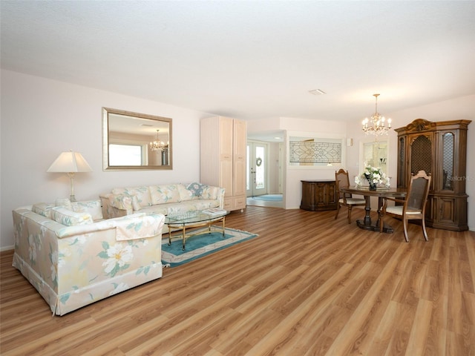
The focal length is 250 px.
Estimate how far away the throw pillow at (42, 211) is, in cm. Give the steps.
Endpoints: (31, 207), (52, 213)
Actual size ≈ 22.1 cm
Apparent size = √((52 − 31)² + (213 − 207)²) = 22 px
Depth = focal length × actual size ÷ apparent size = 250 × 22.1 ÷ 22 = 251.1 cm
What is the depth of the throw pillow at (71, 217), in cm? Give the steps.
Endpoints: (50, 212), (93, 221)
Actual size ≈ 37.8 cm
Apparent size = √((93 − 50)² + (221 − 212)²) = 44 px
Depth = focal length × actual size ÷ apparent size = 250 × 37.8 ÷ 44 = 214.8 cm
